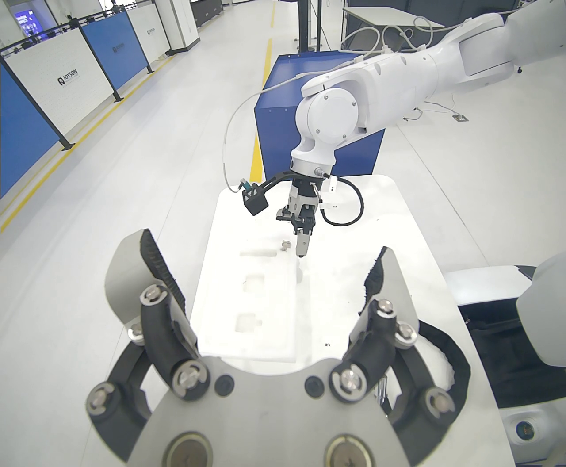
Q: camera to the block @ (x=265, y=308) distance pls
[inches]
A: 18.0in, roughly.
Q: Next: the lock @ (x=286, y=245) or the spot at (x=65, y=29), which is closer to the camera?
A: That's the lock @ (x=286, y=245).
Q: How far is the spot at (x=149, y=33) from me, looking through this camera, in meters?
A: The spot at (x=149, y=33) sits about 3.967m away.
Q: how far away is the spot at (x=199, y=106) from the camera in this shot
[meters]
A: 2.716m, roughly.
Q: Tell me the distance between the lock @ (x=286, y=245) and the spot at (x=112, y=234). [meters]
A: Estimated: 1.564m.
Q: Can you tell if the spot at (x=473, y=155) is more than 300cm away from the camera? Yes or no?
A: No.
